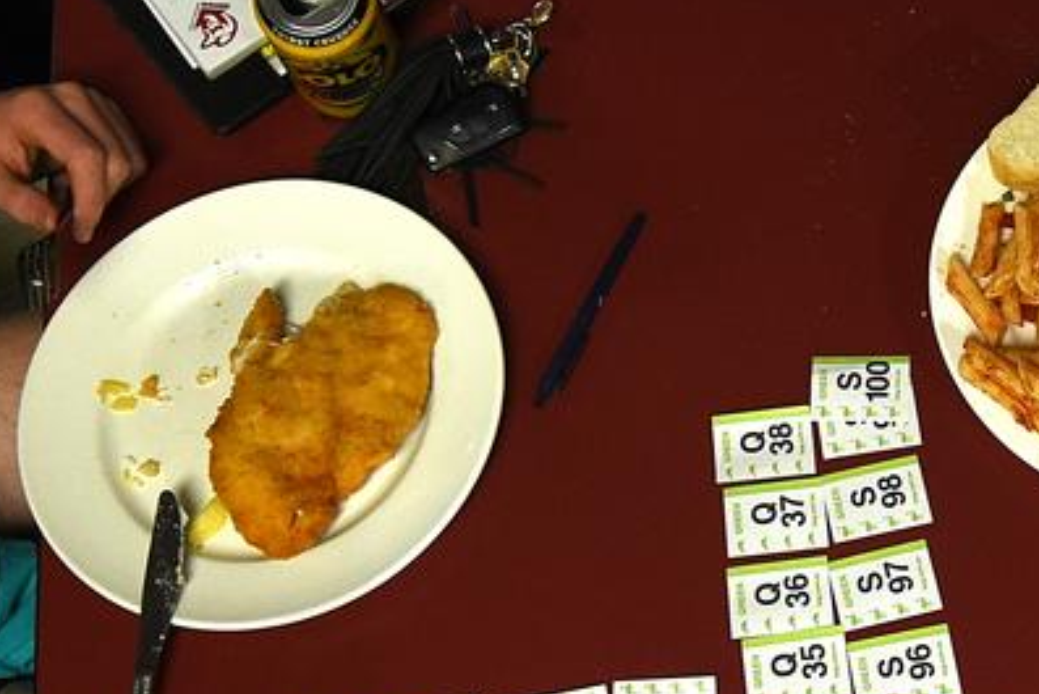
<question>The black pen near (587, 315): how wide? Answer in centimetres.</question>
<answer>1.1 cm</answer>
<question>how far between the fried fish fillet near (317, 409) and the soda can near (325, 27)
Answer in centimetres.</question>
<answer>21.1 cm</answer>
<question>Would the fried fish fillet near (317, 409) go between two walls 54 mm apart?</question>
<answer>no</answer>
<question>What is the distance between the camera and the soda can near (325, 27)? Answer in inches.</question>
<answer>45.4 in</answer>
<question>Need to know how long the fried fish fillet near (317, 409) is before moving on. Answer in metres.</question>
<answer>0.161 m</answer>
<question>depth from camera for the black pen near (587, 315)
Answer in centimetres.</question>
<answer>118.6 cm</answer>
